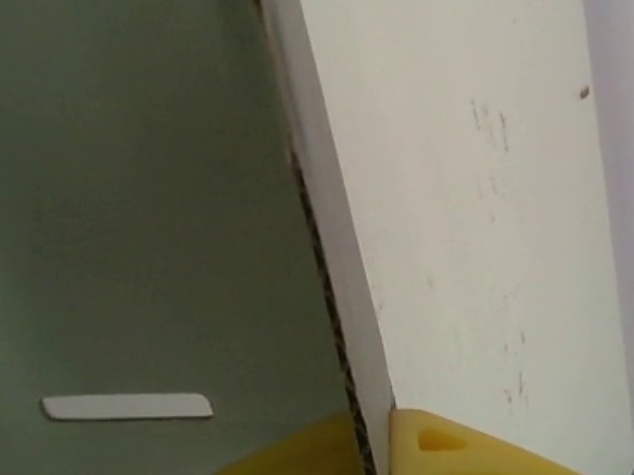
**Question:** From where this photo was taken, how far away is the point at (x=85, y=360) (cm)?
**Answer:** 10.0

**Question:** the point at (x=581, y=439) vs the point at (x=106, y=289), which is further away
**Answer:** point at (x=581, y=439)

**Question:** What's the distance to the point at (x=37, y=465) from the camera position (cm)?
**Answer:** 10.8

**Question:** Less than 19cm from the camera: is that where the point at (x=522, y=408) is?
**Answer:** Nope.

**Question:** Depth estimate for the point at (x=429, y=21), please. Measure in cm.
**Answer:** 27.5

**Question:** The point at (x=37, y=465) to the point at (x=85, y=360), how far (cm)?
**Answer:** 2.1

**Question:** What's the camera depth reading for the point at (x=83, y=408) (cm)?
**Answer:** 10.3

